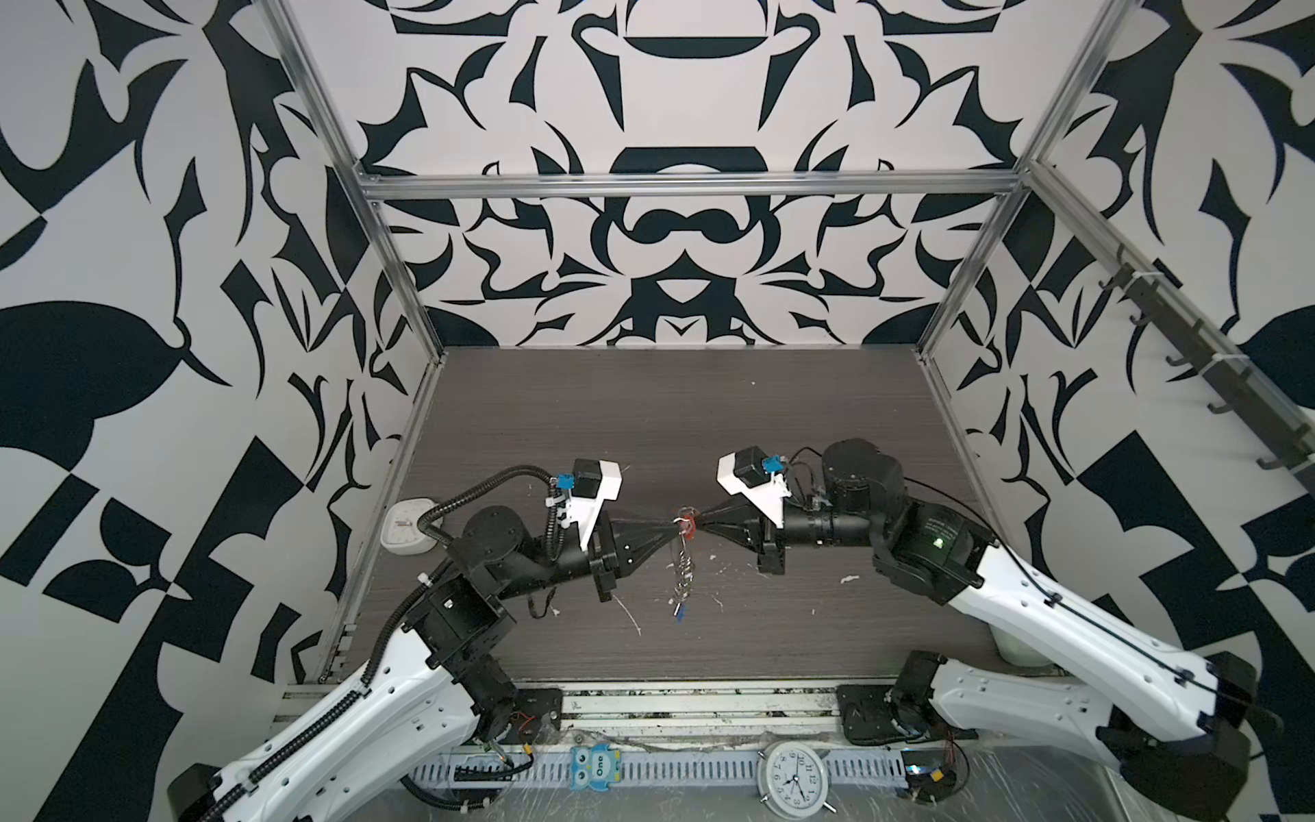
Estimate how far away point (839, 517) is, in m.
0.53
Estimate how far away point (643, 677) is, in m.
0.79
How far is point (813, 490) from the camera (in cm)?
53.9
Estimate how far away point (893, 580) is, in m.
0.50
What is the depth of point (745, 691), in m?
0.78
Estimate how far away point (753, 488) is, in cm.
52.3
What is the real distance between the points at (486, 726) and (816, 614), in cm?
51.3
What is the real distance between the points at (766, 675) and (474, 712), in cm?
42.2
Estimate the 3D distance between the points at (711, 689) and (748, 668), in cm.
6.5
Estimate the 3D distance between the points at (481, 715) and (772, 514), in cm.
43.0
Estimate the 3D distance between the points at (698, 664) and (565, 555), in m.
0.39
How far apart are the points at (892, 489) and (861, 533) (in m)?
0.07
